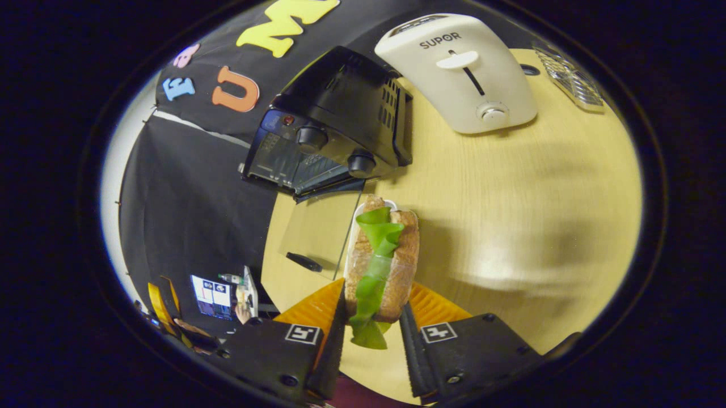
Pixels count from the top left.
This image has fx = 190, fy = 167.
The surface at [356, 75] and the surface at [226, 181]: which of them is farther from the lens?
the surface at [226, 181]
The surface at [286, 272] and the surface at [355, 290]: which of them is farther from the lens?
the surface at [286, 272]
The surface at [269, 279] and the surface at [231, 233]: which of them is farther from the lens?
the surface at [231, 233]
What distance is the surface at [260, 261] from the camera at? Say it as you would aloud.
one thousand one hundred seventy-two millimetres
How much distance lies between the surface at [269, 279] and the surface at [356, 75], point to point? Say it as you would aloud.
eight hundred twenty-five millimetres
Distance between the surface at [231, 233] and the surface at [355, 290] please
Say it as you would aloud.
one thousand four hundred eleven millimetres
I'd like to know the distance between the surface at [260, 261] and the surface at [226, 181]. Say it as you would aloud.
seven hundred sixty-one millimetres
